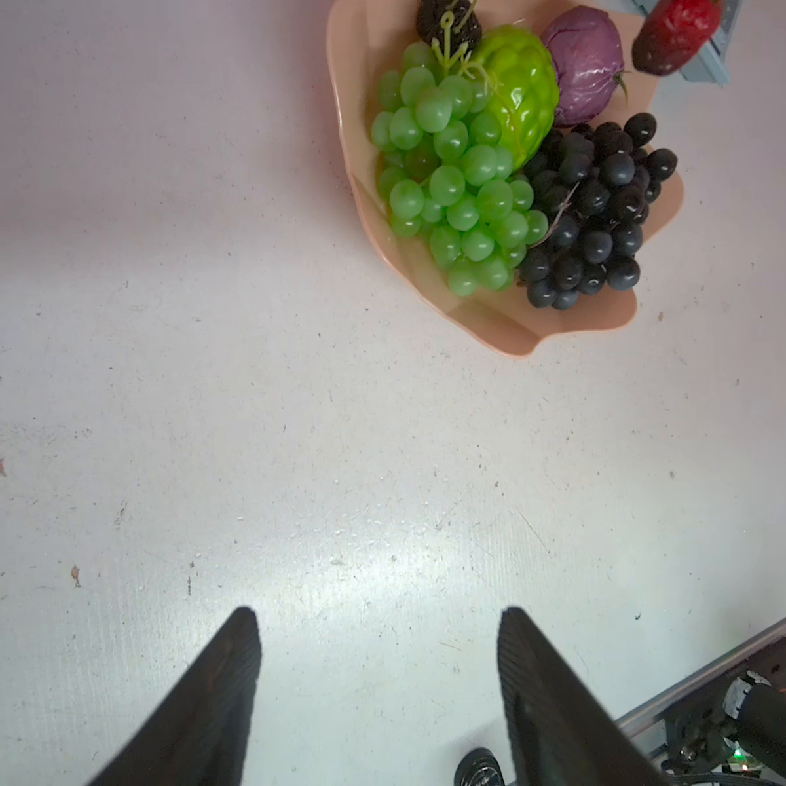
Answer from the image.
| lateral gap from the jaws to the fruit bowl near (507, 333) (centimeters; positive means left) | -8.2 |
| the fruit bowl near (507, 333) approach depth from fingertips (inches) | 7.3 |
